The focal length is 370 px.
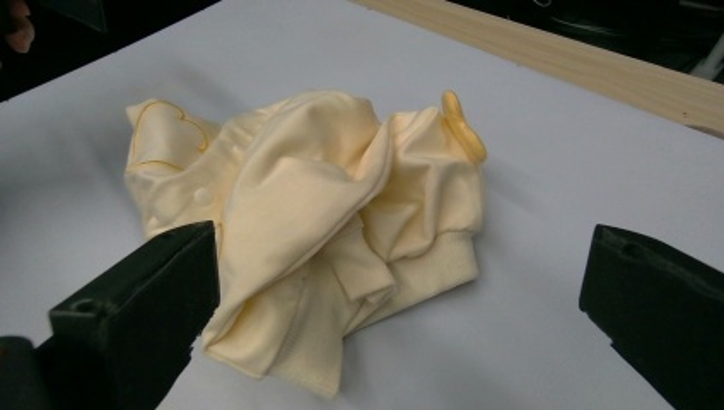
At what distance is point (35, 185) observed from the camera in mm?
328

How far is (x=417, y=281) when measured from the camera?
0.671 ft

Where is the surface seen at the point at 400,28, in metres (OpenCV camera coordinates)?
(0.042, -0.191, 0.400)

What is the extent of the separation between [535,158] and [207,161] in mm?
217

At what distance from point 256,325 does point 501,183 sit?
182 millimetres

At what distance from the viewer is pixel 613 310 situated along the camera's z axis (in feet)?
0.259

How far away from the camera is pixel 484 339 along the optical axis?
0.193 meters

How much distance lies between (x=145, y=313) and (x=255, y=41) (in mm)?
430

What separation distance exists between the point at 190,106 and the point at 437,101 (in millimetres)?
239

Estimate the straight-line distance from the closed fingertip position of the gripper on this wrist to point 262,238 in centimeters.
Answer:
7.2

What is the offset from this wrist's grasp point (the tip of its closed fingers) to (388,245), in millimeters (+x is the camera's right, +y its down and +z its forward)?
(6, 16, 92)

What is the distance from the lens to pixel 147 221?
0.189m

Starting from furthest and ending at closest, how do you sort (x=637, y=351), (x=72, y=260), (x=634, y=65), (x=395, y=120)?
(x=634, y=65) → (x=72, y=260) → (x=395, y=120) → (x=637, y=351)

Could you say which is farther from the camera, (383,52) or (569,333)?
(383,52)

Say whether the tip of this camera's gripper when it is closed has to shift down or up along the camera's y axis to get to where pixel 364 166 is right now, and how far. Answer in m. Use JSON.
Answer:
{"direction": "up", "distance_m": 0.027}

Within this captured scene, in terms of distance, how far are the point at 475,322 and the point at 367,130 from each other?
123mm

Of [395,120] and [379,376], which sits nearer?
[379,376]

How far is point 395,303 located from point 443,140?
0.314 ft

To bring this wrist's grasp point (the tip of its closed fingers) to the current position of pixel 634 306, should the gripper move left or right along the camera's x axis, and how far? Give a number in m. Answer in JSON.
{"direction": "right", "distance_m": 0.046}

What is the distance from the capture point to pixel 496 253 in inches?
8.75

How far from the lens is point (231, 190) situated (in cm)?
17.8

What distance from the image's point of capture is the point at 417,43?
0.376 m

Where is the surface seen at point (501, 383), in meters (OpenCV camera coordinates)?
(0.068, 0.087, 0.179)

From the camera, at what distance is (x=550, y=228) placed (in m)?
0.227

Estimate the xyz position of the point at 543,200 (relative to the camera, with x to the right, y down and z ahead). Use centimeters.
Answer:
(11.9, -0.3, 24.1)

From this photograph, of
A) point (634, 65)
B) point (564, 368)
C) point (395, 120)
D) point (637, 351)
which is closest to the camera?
point (637, 351)

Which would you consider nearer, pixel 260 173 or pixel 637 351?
pixel 637 351
